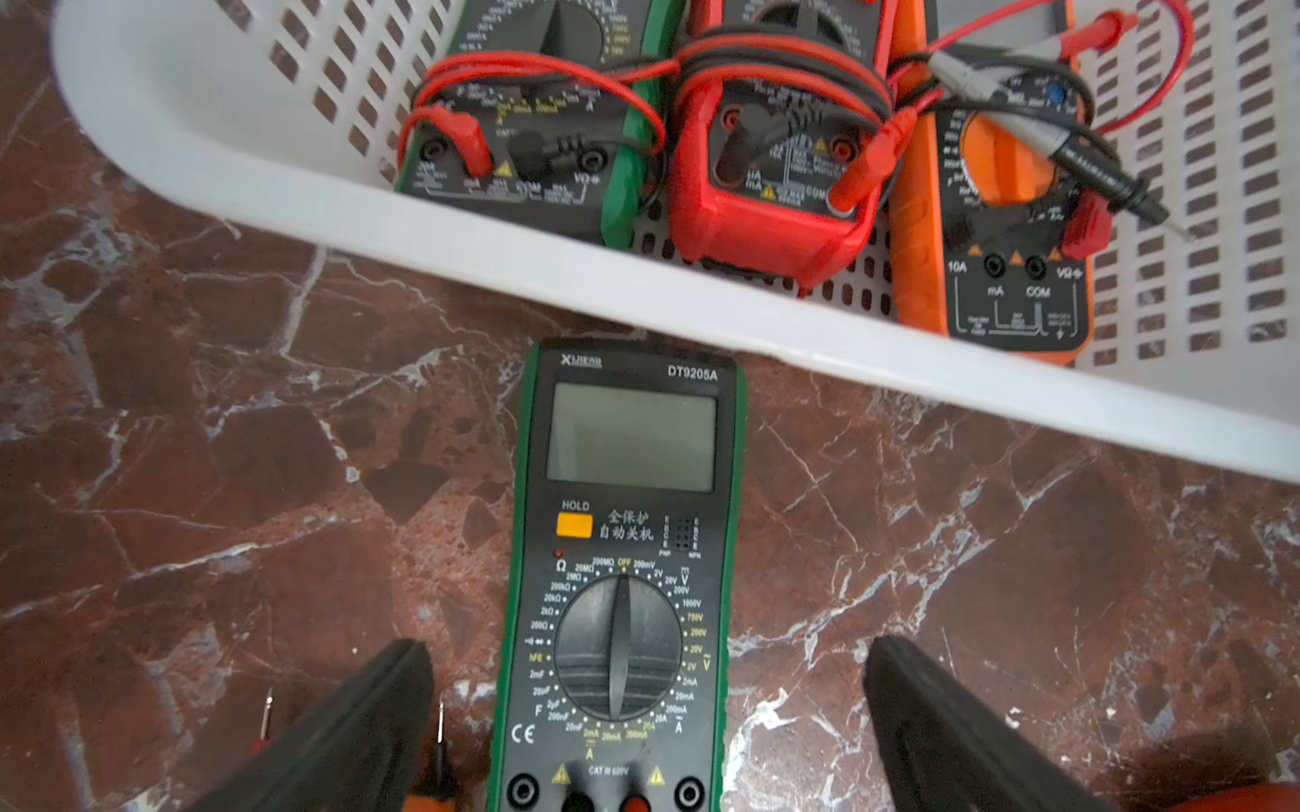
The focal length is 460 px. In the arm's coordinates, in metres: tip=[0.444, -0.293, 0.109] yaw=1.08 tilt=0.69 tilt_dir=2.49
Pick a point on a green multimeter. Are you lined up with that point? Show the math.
Green multimeter: pixel (622, 562)
Where the gripper would land if lowered straight down: (622, 599)
Offset right in the picture ≈ 0.000 m
Offset up in the picture ≈ 0.011 m
Picture right, in the arm's axes = (cos(yaw), sin(yaw)) = (cos(1.08), sin(1.08)) = (0.471, 0.882)
Picture up, in the arm's axes = (-sin(yaw), cos(yaw)) = (-0.882, 0.471)
Move = offset right * picture right + offset up * picture up = 0.000 * (0.471, 0.882) + 0.011 * (-0.882, 0.471) = (-0.010, 0.005) m
New position = tip + move = (0.444, -0.293) + (-0.010, 0.005) = (0.434, -0.288) m
Length of the move = sqrt((-0.010)^2 + 0.005^2) = 0.011 m
Lined up (within 0.02 m)? 0.011 < 0.02, so yes
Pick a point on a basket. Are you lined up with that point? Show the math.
Basket: pixel (493, 249)
Where the gripper would land if lowered straight down: (622, 599)
Offset right in the picture ≈ -0.034 m
Offset up in the picture ≈ 0.078 m
Picture right, in the arm's axes = (cos(yaw), sin(yaw)) = (cos(1.08), sin(1.08)) = (0.471, 0.882)
Picture up, in the arm's axes = (-sin(yaw), cos(yaw)) = (-0.882, 0.471)
Move = offset right * picture right + offset up * picture up = -0.034 * (0.471, 0.882) + 0.078 * (-0.882, 0.471) = (-0.085, 0.007) m
New position = tip + move = (0.444, -0.293) + (-0.085, 0.007) = (0.359, -0.286) m
Length of the move = sqrt((-0.085)^2 + 0.007^2) = 0.085 m
Lined up (within 0.02 m)? 0.085 >= 0.02, so no
